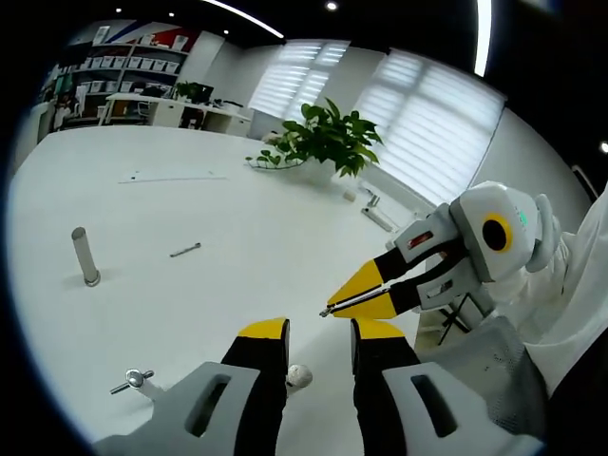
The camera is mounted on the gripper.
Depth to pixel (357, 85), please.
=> 86.9 in
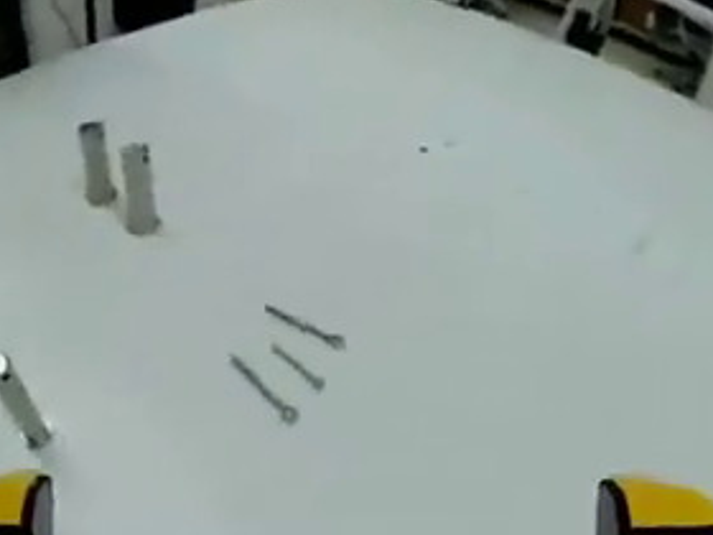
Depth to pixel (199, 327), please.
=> 12.2 in
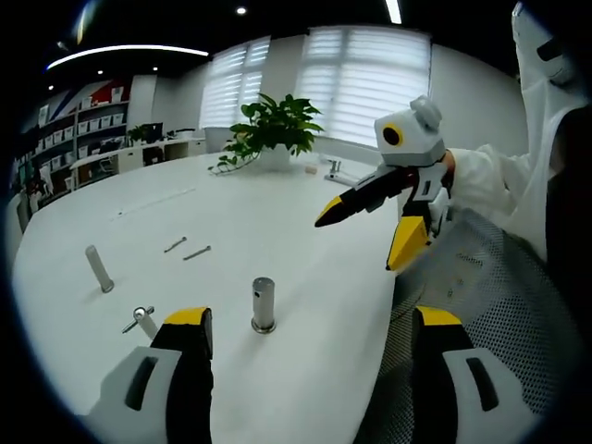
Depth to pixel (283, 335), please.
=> 7.2 in
